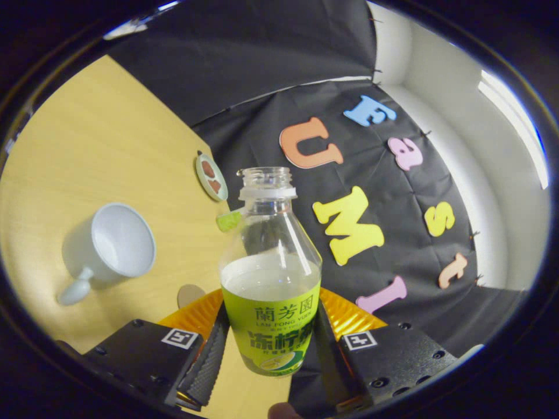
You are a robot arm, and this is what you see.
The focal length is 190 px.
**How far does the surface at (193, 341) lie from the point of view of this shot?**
about 5.7 cm

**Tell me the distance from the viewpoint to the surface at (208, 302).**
about 10.8 cm

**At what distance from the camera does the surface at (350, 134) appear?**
about 95.4 cm

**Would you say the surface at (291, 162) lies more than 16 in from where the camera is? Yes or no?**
yes

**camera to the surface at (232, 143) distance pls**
about 90.0 cm

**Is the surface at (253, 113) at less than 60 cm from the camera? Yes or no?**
no

